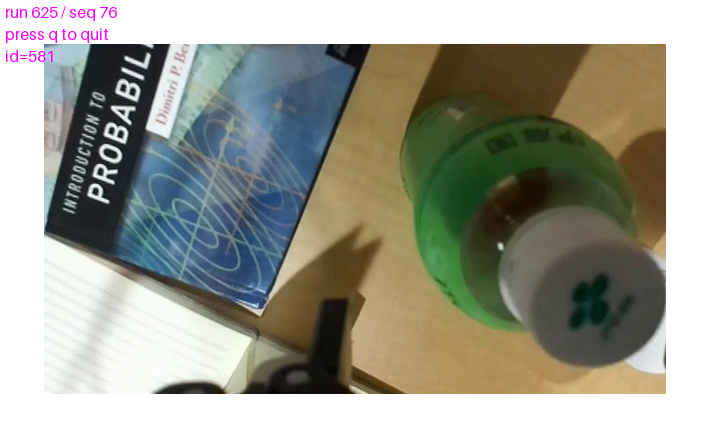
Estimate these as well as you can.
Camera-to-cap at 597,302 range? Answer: Roughly 11.7 cm.
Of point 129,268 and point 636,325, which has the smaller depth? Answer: Point 636,325.
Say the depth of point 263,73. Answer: Roughly 28.1 cm.
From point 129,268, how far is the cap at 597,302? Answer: Roughly 27.3 cm.
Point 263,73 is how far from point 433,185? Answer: Roughly 13.9 cm.
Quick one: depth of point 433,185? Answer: Roughly 17.0 cm.
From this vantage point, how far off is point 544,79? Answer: Roughly 30.6 cm.
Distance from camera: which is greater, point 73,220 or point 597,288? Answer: Point 73,220.
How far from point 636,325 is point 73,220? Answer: Roughly 26.7 cm.
